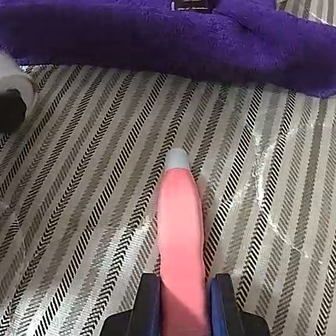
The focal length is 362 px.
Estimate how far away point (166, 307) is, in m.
0.115
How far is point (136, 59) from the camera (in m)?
0.169
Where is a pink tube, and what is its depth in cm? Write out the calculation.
Position in the image: (182, 258)
Edges: (158, 268), (204, 264)
Size in pixels = sqrt((204 - 158)^2 + (268 - 264)^2) = 46 px
Real size: about 1.6 cm
Depth = focal length * real size / size in pixels = 362 * 1.6 / 46 = 12.6 cm
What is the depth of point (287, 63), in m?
0.146
